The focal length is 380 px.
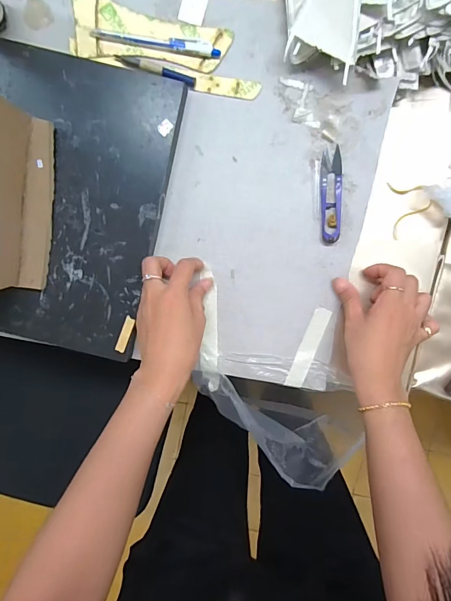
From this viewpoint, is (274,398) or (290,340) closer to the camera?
(290,340)

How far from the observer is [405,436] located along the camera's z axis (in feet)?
1.146

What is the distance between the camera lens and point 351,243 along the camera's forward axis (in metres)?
0.426

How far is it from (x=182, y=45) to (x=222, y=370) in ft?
1.154

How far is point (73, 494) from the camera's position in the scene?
31.1 centimetres

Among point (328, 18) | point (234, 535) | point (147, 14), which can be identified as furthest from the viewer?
point (234, 535)

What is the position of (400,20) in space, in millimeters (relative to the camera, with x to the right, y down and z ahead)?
(162, -259, 359)

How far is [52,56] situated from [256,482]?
0.773m

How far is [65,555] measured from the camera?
285 millimetres

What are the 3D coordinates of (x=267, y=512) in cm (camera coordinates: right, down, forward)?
(7.9, 39.8, 70.6)

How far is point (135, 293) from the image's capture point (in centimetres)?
41.9

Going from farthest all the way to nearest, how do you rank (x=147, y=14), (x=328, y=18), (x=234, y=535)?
(x=234, y=535), (x=147, y=14), (x=328, y=18)

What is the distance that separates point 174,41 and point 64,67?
0.117 m

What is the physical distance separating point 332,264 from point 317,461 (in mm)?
273

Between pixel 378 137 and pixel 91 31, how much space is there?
0.320m

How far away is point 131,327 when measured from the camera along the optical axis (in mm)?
425

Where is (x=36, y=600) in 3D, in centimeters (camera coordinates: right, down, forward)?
(-13.5, 21.4, 26.6)

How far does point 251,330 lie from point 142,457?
0.181 meters

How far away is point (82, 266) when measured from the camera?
16.45 inches

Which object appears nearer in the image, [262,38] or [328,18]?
[328,18]

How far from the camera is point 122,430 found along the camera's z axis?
342 millimetres

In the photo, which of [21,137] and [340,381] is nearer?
[21,137]

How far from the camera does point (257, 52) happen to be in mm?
407
